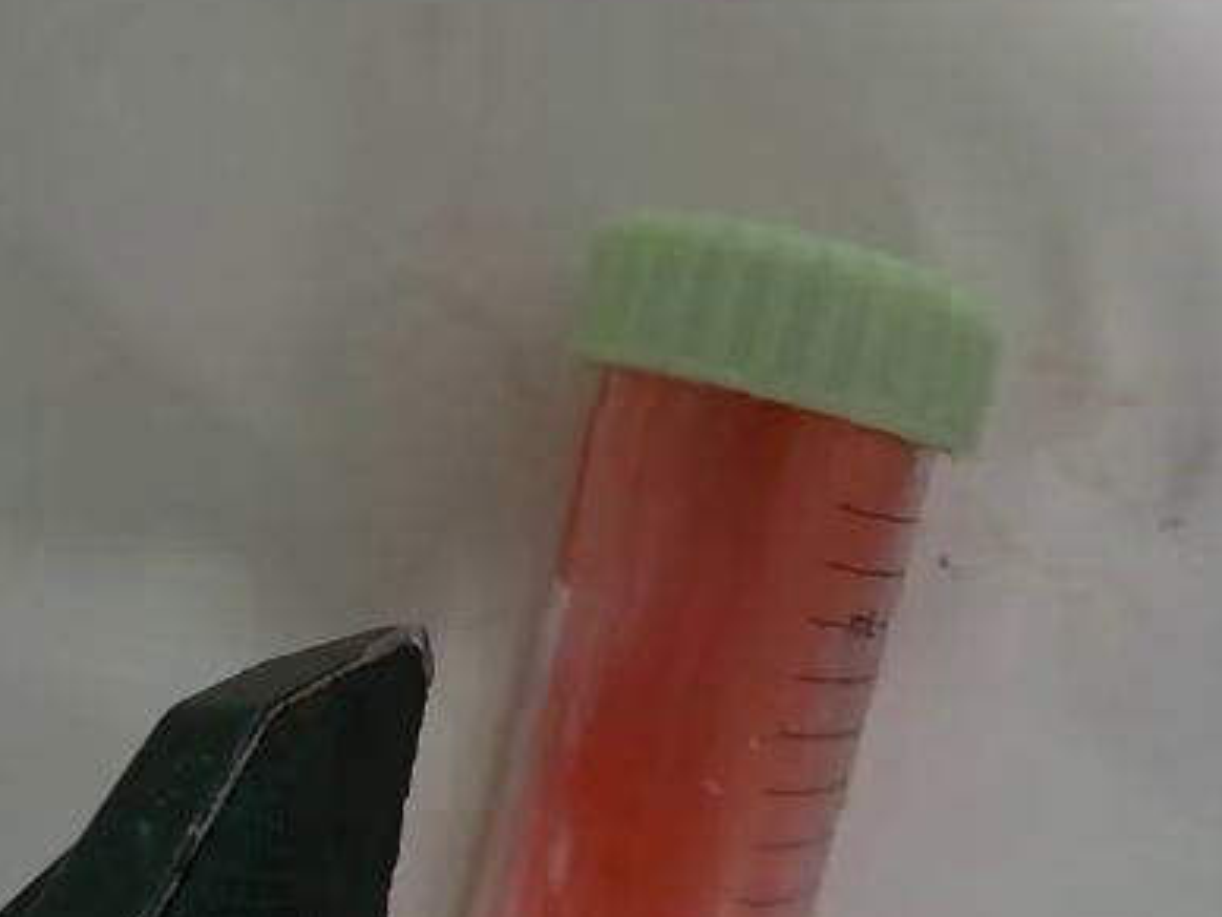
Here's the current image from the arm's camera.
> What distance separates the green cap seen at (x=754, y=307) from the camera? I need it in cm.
8.9 centimetres
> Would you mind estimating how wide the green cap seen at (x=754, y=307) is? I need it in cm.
1.2 centimetres
